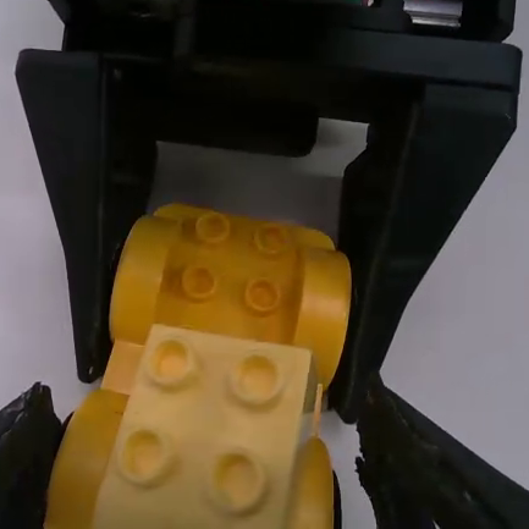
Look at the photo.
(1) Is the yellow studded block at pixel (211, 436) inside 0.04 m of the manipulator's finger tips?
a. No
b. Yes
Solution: b. Yes
